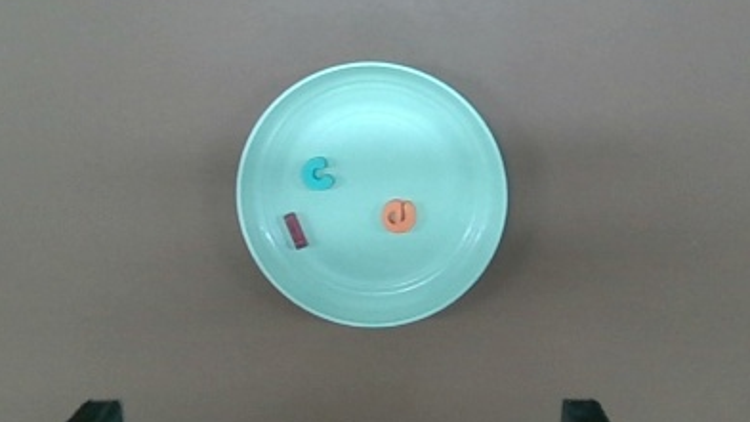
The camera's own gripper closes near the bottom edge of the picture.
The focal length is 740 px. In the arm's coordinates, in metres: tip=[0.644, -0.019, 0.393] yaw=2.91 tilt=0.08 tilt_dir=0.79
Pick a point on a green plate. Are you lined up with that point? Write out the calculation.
Green plate: at (395, 136)
Going straight down, the gripper lands at: (401, 135)
Error right in the picture ≈ -0.005 m
Error up in the picture ≈ -0.001 m
Picture right, in the arm's axes = (cos(yaw), sin(yaw)) = (cos(2.91), sin(2.91)) = (-0.973, 0.230)
Picture up, in the arm's axes = (-sin(yaw), cos(yaw)) = (-0.230, -0.973)
Move = error right × picture right + error up × picture up = -0.005 × (-0.973, 0.230) + (-0.001) × (-0.230, -0.973) = (0.005, 0.000) m
New position = tip + move = (0.644, -0.019) + (0.005, 0.000) = (0.649, -0.019) m
Length of the move = √(0.005² + 0.000²) = 0.005 m
Lined up (within 0.02 m)? 0.005 < 0.02, so yes
